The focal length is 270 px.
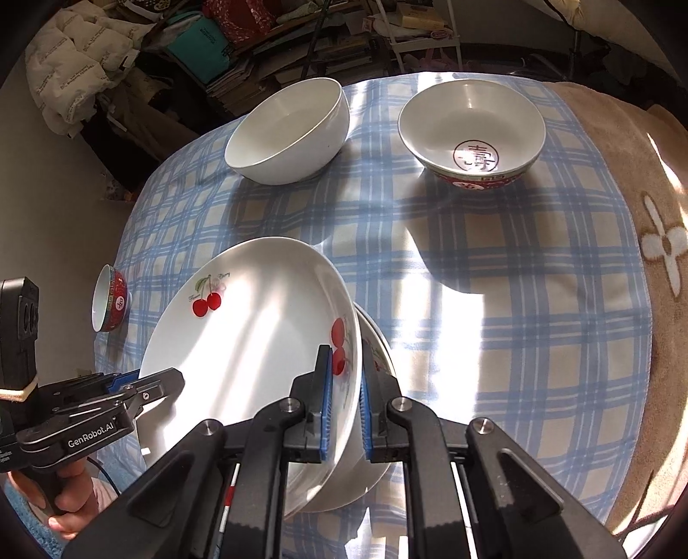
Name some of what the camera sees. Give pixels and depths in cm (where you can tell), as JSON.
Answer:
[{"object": "plate", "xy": [250, 344], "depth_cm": 17.2}, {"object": "tan blanket", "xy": [637, 215]}]

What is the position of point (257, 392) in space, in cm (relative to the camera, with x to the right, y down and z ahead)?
(-5.5, 6.9, 15.5)

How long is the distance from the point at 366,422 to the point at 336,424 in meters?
0.035

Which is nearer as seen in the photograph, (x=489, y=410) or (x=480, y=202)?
(x=489, y=410)

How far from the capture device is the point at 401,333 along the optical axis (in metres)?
0.180

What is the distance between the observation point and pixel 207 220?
0.923 ft

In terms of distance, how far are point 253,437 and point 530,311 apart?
0.176m

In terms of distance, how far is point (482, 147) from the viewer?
0.183m

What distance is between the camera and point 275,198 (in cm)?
26.2

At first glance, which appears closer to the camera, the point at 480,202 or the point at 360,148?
the point at 480,202

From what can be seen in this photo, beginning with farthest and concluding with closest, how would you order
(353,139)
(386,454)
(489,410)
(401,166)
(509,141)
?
(353,139) → (401,166) → (509,141) → (489,410) → (386,454)

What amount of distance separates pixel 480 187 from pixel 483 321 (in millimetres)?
92

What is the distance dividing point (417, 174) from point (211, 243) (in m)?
0.227

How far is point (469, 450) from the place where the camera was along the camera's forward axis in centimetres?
6.1

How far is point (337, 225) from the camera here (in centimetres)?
22.1

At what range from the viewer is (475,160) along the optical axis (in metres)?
0.183

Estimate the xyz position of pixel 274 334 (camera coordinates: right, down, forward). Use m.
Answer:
(-0.044, 0.032, 0.167)

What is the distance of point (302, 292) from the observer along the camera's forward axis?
159 mm
